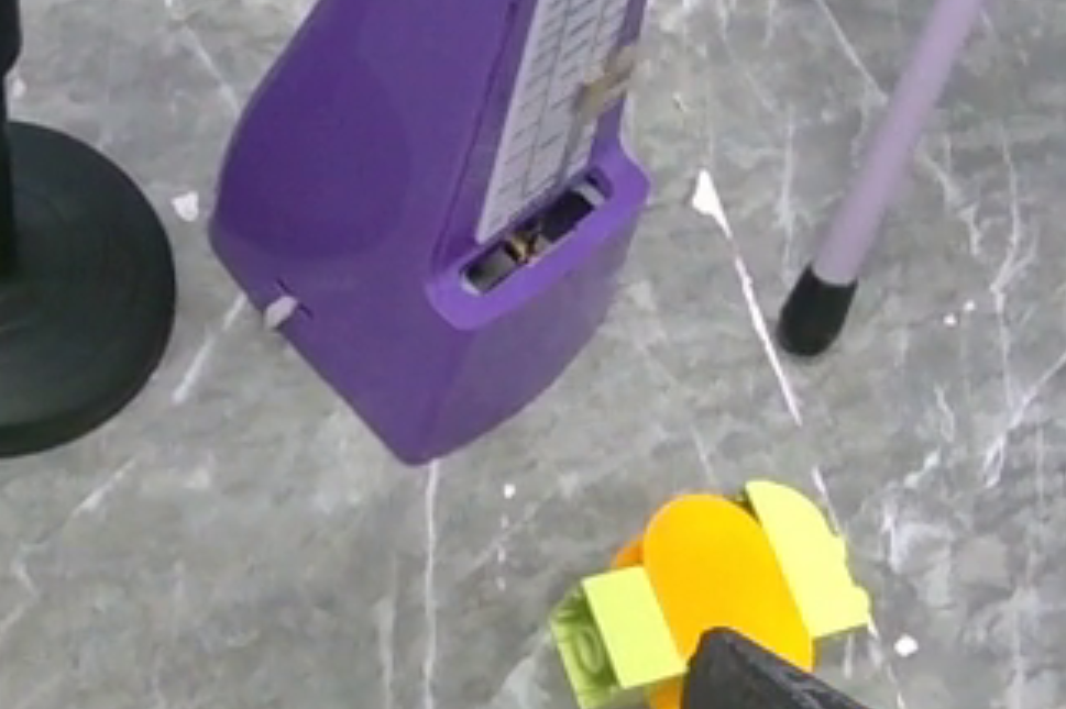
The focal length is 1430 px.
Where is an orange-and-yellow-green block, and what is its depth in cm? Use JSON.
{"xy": [740, 565], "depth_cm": 39.4}
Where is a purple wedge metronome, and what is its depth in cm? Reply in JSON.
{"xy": [427, 173], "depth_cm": 35.2}
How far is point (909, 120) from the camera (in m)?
0.418
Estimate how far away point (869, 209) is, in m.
0.428
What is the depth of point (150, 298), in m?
0.423
